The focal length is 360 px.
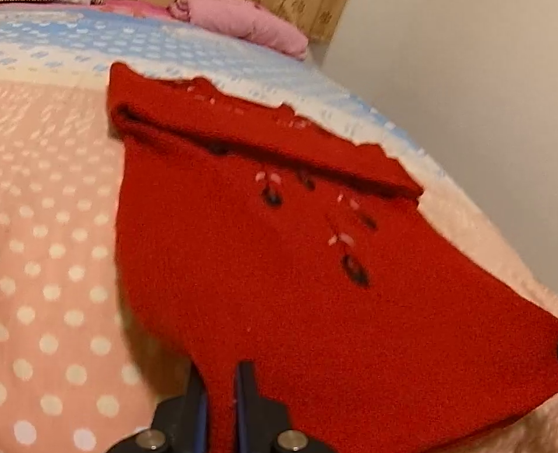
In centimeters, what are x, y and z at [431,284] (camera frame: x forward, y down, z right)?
(29.0, 4.6, 13.5)

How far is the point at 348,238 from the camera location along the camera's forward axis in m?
0.290

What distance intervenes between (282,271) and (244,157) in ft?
0.489

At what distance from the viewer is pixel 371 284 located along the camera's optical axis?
0.826ft

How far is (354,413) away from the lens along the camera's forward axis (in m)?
0.159

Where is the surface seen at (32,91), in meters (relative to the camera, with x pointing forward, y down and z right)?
(0.314, -0.166, -0.266)

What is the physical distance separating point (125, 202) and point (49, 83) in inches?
10.93

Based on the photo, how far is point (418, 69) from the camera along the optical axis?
1875 millimetres

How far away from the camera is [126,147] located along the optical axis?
27.1 centimetres

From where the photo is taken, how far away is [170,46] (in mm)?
722

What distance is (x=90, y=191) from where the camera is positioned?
21.6 cm

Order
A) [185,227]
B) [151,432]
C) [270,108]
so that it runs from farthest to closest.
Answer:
1. [270,108]
2. [185,227]
3. [151,432]

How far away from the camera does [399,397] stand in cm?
17.8

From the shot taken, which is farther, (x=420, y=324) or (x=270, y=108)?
(x=270, y=108)

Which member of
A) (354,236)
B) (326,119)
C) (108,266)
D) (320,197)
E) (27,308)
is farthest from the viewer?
(326,119)

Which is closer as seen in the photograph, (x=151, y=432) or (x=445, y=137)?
(x=151, y=432)

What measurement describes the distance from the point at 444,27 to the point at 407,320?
2.093 m

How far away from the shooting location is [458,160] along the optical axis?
164.8cm

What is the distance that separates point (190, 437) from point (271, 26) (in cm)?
154.8

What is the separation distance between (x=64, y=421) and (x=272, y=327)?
4.41 inches

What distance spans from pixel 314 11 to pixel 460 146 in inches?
41.17

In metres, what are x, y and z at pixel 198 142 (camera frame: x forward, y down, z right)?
(0.310, -0.077, -0.070)

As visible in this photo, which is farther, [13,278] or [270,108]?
[270,108]
